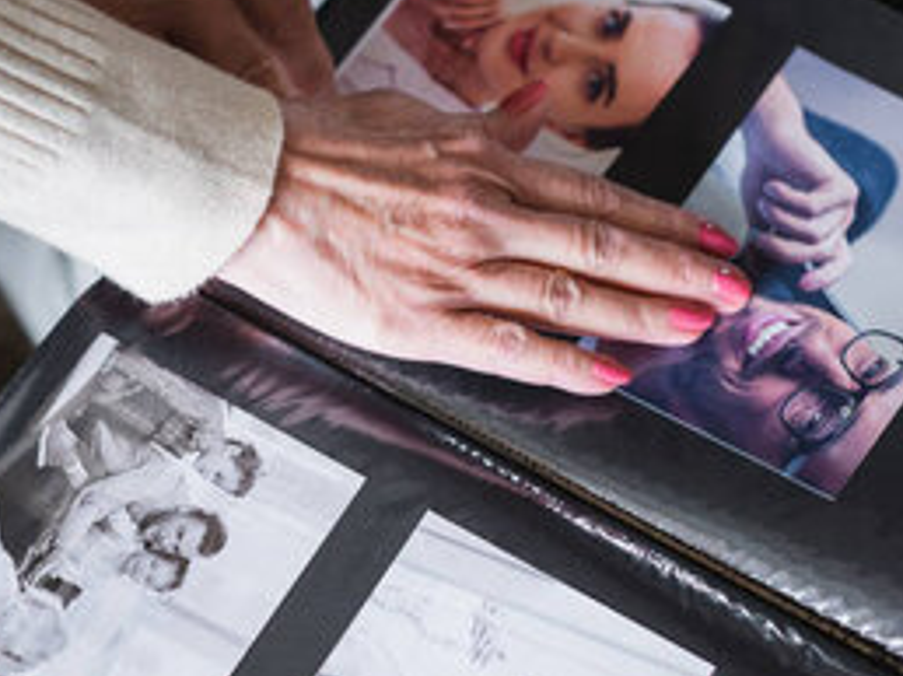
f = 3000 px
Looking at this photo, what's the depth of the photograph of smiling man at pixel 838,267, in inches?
39 inches
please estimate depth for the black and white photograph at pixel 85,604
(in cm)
94 centimetres
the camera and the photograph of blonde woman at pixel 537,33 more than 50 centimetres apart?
Yes
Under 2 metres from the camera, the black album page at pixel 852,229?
Yes
